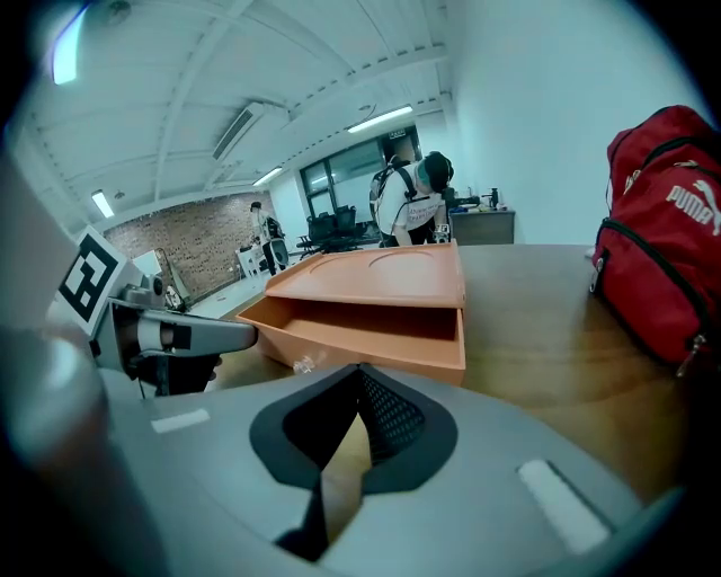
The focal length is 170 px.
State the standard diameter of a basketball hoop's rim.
A standard basketball rim is 18 inches, or about 46 cm, in diameter.
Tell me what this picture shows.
A wide-angle view from a gripper shows an open orange container and a red Puma bag on a wooden table, with a second gripper bearing a black-and-white marker on the left and a person leaning over in the background.
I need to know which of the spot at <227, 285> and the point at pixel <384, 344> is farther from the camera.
the spot at <227, 285>
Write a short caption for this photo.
A gripper faces an open orange container on a wooden table in a bright workspace.
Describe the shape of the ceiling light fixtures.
They are long, narrow rectangles.
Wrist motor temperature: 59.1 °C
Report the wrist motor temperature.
The wrist motor temperature is 59.1 °C.
